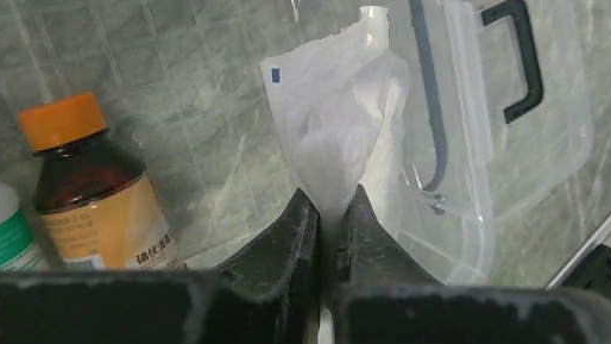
<question>Wider than 3 centimetres? I mean the orange cap.</question>
<answer>no</answer>
<question>how far is the orange cap at (68, 120) from the white bottle at (7, 246) in real life
Report lengths in centimetres.</question>
<answer>about 5.2 centimetres</answer>
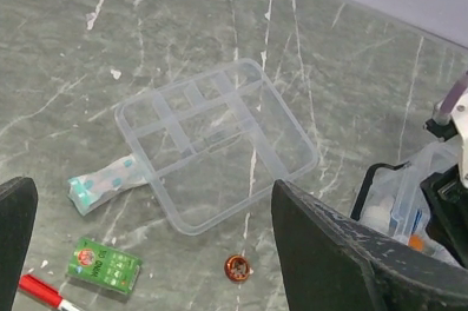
<question>Wider than 2 centimetres? I mean the green packet.</question>
<answer>yes</answer>
